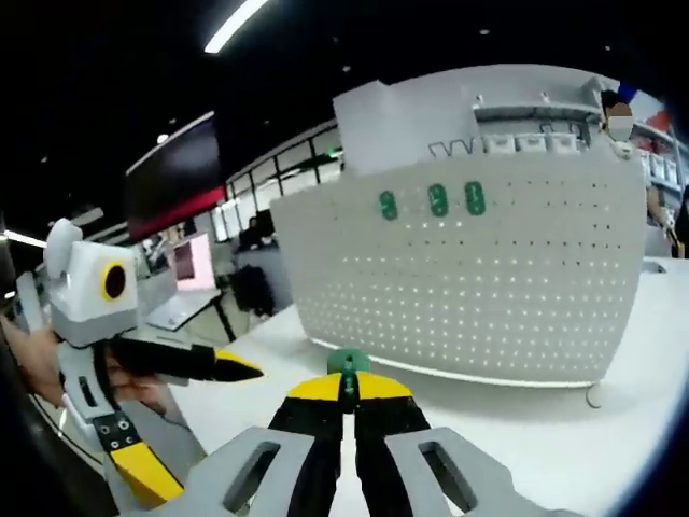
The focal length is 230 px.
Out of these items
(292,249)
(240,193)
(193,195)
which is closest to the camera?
(292,249)

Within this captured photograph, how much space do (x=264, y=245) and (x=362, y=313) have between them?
266.8 cm

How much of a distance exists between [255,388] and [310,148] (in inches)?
166.52

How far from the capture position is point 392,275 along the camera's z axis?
1.220 feet

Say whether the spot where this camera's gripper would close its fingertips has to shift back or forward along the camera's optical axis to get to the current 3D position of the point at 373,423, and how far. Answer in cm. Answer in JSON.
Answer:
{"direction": "back", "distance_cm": 6.6}

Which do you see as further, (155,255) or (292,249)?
(155,255)

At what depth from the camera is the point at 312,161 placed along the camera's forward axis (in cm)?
389.3

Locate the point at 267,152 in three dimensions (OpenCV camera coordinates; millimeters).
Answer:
(-1744, -2466, 4243)

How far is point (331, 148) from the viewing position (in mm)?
3595

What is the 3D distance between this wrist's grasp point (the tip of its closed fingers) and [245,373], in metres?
0.118

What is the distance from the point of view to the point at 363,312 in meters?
0.439

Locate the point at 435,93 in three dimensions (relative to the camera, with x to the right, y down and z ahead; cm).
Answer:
(103.3, -207.3, 198.7)

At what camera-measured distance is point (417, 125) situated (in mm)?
2283

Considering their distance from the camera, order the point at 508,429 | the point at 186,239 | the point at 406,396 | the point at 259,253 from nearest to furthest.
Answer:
the point at 406,396, the point at 508,429, the point at 186,239, the point at 259,253

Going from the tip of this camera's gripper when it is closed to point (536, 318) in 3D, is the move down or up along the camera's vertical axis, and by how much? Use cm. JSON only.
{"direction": "down", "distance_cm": 2.0}

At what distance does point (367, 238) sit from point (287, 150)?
4562 mm

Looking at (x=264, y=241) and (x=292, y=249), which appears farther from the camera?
(x=264, y=241)

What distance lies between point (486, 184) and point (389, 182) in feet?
0.461

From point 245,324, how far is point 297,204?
8.042 ft

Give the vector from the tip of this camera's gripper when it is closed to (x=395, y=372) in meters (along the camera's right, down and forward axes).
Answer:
(0.083, 0.157, 0.292)

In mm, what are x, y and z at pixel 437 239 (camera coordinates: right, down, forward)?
(127, -39, 307)

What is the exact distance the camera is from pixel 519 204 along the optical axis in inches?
8.68

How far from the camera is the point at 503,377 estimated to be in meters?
0.301

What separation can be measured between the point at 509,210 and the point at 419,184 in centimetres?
13.0

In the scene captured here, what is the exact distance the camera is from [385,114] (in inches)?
91.87

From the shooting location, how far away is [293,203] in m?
0.449
